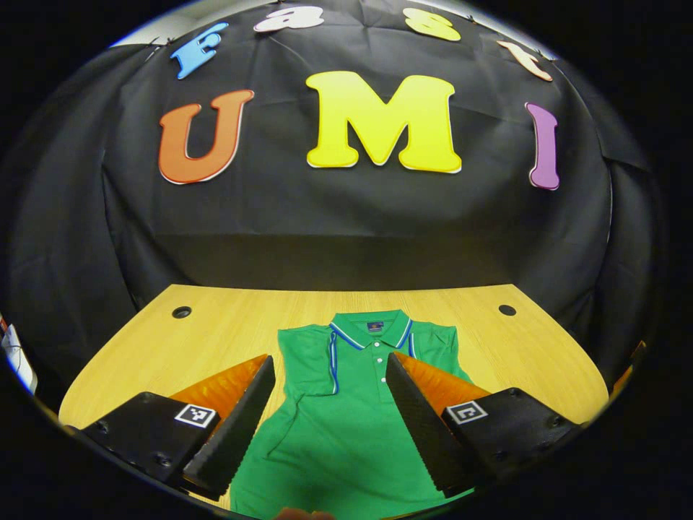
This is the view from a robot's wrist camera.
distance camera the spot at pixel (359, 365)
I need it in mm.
341 millimeters.

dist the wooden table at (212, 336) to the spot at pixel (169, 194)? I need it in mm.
426 millimeters.

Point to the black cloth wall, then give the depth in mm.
(320, 224), 496 millimeters

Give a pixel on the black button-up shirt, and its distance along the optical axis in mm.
There isn't a black button-up shirt in this view.

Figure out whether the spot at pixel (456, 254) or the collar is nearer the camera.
The collar.

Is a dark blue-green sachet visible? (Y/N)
N.

